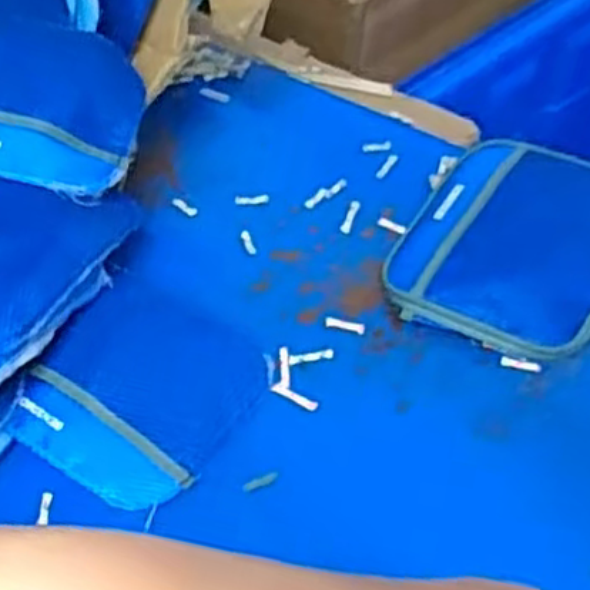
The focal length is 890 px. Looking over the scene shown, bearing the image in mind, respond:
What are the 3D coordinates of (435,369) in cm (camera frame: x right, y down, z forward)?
(8.5, 4.8, 57.4)

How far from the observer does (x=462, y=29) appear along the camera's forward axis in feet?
4.100

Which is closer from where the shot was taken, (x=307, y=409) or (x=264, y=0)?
(x=307, y=409)

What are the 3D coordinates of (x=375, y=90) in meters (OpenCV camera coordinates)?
(0.067, -0.179, 0.847)

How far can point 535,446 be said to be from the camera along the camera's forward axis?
539mm

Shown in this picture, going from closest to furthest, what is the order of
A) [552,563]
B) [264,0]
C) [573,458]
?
[552,563], [573,458], [264,0]

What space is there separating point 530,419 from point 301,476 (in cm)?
14.2

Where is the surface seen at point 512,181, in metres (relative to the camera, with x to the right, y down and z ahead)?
(0.151, -0.078, 0.691)

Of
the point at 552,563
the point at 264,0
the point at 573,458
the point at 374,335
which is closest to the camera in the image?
the point at 552,563

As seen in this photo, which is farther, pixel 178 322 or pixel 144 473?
pixel 178 322

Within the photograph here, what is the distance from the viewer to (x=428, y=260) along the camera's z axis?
638mm

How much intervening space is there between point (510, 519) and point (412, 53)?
0.850 m

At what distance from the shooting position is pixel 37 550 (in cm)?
17.5

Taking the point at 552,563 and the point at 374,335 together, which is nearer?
the point at 552,563

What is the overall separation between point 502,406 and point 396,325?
8.3 cm

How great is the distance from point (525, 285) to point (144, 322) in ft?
0.815

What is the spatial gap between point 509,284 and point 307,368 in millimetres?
148

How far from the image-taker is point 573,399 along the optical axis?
0.563 m

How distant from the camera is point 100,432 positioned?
51.3 cm

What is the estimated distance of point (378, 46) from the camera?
1.102m

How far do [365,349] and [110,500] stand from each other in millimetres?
191

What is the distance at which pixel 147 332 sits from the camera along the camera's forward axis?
570 millimetres

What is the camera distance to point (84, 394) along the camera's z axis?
51.8 centimetres
